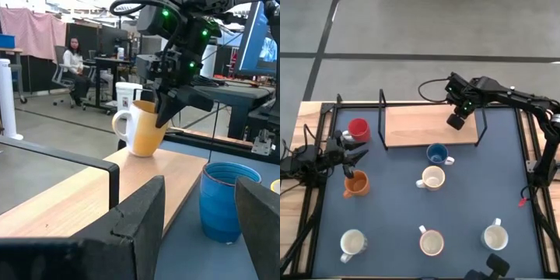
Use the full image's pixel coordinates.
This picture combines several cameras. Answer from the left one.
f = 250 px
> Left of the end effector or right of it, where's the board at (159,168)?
left
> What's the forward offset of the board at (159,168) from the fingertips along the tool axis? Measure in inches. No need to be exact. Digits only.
14
